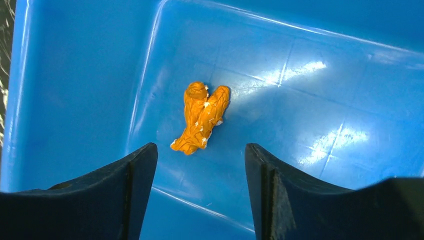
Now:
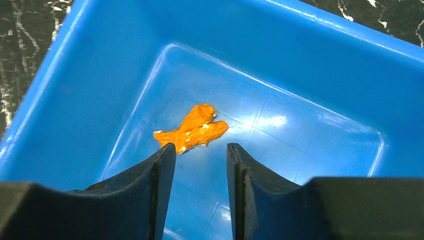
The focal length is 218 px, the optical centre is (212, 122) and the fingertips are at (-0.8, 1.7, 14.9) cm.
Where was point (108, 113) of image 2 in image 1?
[112, 94]
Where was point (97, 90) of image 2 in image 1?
[89, 71]
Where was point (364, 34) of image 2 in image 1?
out of view
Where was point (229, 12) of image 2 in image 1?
out of view
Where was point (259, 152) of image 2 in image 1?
[289, 113]
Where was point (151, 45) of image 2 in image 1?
[141, 4]
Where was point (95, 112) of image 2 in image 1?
[96, 96]
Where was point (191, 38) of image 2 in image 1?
out of view
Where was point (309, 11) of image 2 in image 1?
out of view
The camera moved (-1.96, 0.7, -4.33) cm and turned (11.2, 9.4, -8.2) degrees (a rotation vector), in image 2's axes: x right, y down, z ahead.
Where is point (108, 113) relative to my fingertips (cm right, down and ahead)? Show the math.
Same point in image 1: (112, 94)
Lens distortion: small
Without the rotation = (112, 94) rotated by (-11.2, -9.4, 8.2) degrees = (69, 118)
Parallax in x = 69 − 108 = -39 px
Pixels from centre = 69 − 212 = -143 px
Depth = (focal length × move right − pixels from centre × move ahead) / parallax = (218 × (-1.96) − (-143) × (-4.33)) / (-39) = (-427.28 − 619.19) / (-39) = -1046.47 / (-39) = 26.8 cm
Right of the camera = (x − centre x) × depth / focal length = (108 − 212) × 26.8 / 218 = -12.8 cm
Down from the camera = (y − centre y) × depth / focal length = (113 − 122) × 26.8 / 218 = -1.1 cm
From the fingertips = (right, down, depth) − fingertips = (-12.8, -1.1, 26.8) − (-0.8, 1.7, 14.9) = (-12.0, -2.8, 11.9) cm
Is that point where the fingertips would close? no
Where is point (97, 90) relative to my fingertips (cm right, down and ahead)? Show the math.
Same point in image 1: (89, 71)
Lens distortion: small
Without the rotation = (89, 71) rotated by (-11.2, -9.4, 8.2) degrees = (49, 91)
Parallax in x = 49 − 97 = -48 px
Pixels from centre = 49 − 212 = -163 px
Depth = (focal length × move right − pixels from centre × move ahead) / parallax = (218 × (-1.96) − (-163) × (-4.33)) / (-48) = (-427.28 − 705.79) / (-48) = -1133.07 / (-48) = 23.6 cm
Right of the camera = (x − centre x) × depth / focal length = (97 − 212) × 23.6 / 218 = -12.4 cm
Down from the camera = (y − centre y) × depth / focal length = (90 − 122) × 23.6 / 218 = -3.5 cm
From the fingertips = (right, down, depth) − fingertips = (-12.4, -3.5, 23.6) − (-0.8, 1.7, 14.9) = (-11.6, -5.2, 8.7) cm
Is that point where the fingertips would close? no
